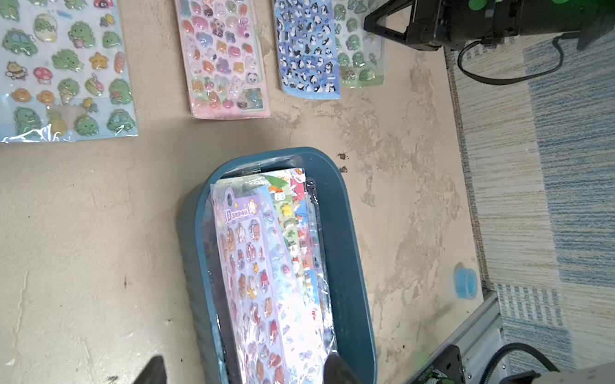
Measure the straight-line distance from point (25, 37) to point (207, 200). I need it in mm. 164
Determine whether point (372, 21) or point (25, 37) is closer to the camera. point (25, 37)
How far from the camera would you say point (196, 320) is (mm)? 240
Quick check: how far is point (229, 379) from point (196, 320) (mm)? 51
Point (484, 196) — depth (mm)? 711
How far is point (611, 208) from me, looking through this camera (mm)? 599
